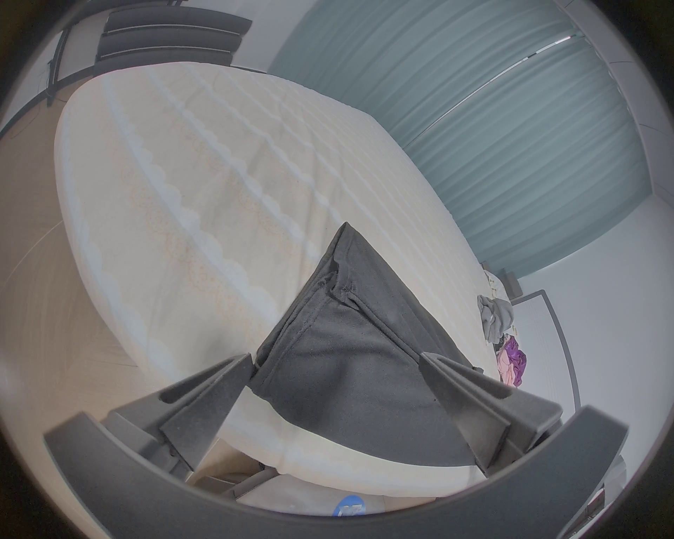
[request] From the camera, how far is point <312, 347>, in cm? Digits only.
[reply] 13.1
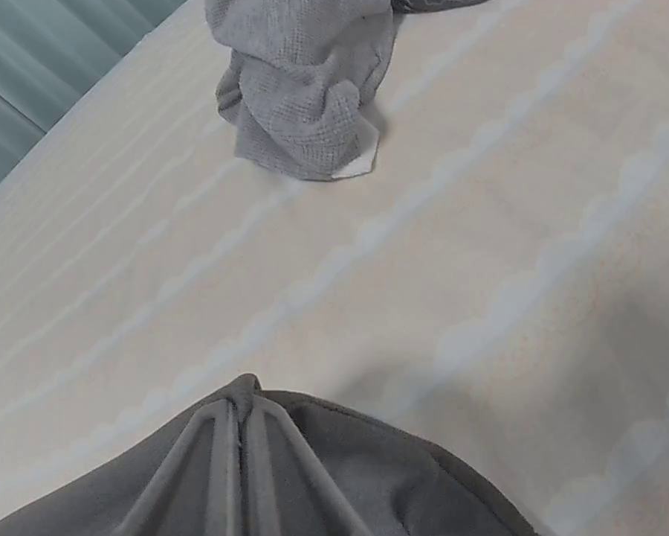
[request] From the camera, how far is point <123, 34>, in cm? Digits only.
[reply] 103.7
